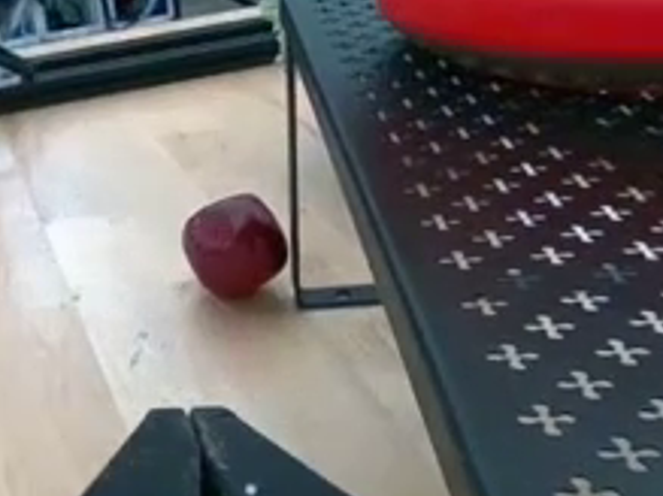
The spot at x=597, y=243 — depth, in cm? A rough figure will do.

about 20 cm

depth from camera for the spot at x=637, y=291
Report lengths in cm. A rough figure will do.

about 18 cm

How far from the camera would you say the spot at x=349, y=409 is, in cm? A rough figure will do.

about 38 cm

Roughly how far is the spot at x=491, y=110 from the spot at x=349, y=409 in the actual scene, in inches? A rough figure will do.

about 6 in

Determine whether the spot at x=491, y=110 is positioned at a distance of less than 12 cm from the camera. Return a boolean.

false

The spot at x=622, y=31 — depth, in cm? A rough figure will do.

about 24 cm

